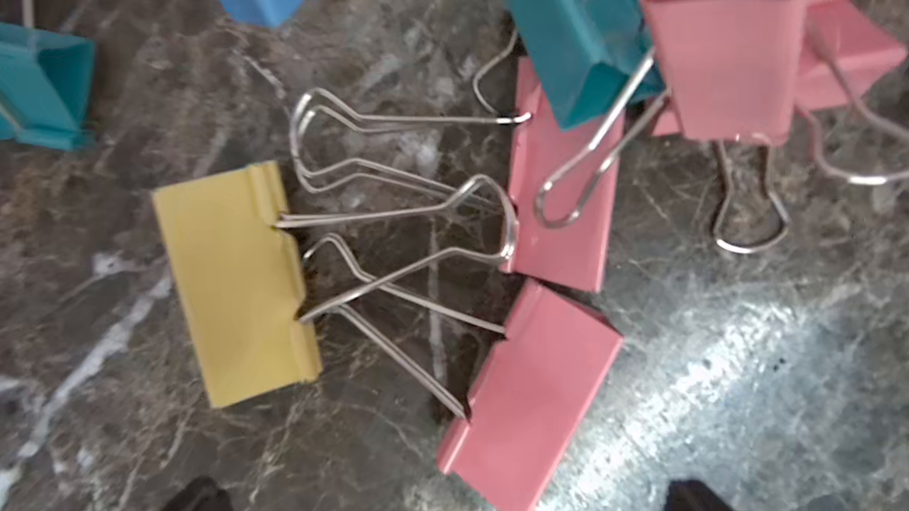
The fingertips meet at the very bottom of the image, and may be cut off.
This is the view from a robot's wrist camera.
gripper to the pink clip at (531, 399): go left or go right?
Right

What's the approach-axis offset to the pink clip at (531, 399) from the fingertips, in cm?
3.3 centimeters

